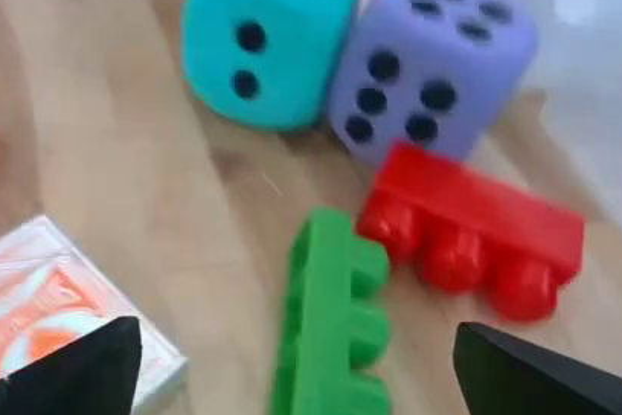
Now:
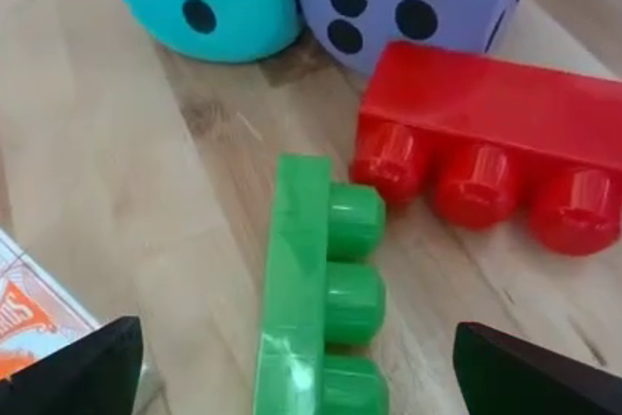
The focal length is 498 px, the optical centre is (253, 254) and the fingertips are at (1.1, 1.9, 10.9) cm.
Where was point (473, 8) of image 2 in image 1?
[467, 130]
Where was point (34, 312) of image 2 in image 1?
[80, 296]
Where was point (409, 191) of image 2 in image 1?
[406, 254]
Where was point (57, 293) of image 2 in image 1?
[104, 284]
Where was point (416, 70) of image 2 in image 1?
[418, 165]
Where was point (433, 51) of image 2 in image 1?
[430, 154]
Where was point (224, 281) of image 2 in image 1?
[244, 304]
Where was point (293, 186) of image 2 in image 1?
[321, 232]
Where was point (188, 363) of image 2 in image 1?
[210, 368]
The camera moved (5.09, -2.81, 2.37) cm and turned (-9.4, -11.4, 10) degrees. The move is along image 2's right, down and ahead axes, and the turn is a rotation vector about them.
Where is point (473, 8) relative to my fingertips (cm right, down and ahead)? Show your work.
In image 1: (467, 130)
Lens distortion: small
Corrected for the turn = (467, 130) rotated by (9.4, 11.4, -10) degrees = (578, -35)
Shift in x = 578 − 473 = 105 px
Pixels from centre = 578 − 253 = 325 px
Depth = (focal length × move right − pixels from centre × move ahead) ÷ shift = (498 × 5.09 − 325 × 2.37) ÷ 105 = (2534.82 − 770.25) ÷ 105 = 1764.57 ÷ 105 = 16.8 cm
Right of the camera = (x − centre x) × depth ÷ focal length = (473 − 253) × 16.8 ÷ 498 = 7.4 cm
Down from the camera = (y − centre y) × depth ÷ focal length = (8 − 254) × 16.8 ÷ 498 = -8.3 cm
Offset = (right, down, depth) − fingertips = (7.4, -8.3, 16.8) − (1.1, 1.9, 10.9) = (6.3, -10.2, 5.9) cm
Between the fingers? no
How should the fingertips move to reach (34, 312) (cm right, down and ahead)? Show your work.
In image 1: (80, 296)
Lens distortion: small
Corrected for the turn = (80, 296) rotated by (9.4, 11.4, -10) degrees = (188, 234)
Shift in x = 188 − 34 = 154 px
Pixels from centre = 188 − 253 = -65 px
Depth = (focal length × move right − pixels from centre × move ahead) ÷ shift = (498 × 5.09 − (-65) × 2.37) ÷ 154 = (2534.82 − (-154.05)) ÷ 154 = 2688.87 ÷ 154 = 17.5 cm
Right of the camera = (x − centre x) × depth ÷ focal length = (34 − 253) × 17.5 ÷ 498 = -7.7 cm
Down from the camera = (y − centre y) × depth ÷ focal length = (312 − 254) × 17.5 ÷ 498 = 2.0 cm
Offset = (right, down, depth) − fingertips = (-7.7, 2.0, 17.5) − (1.1, 1.9, 10.9) = (-8.8, 0.1, 6.6) cm
Between the fingers? no
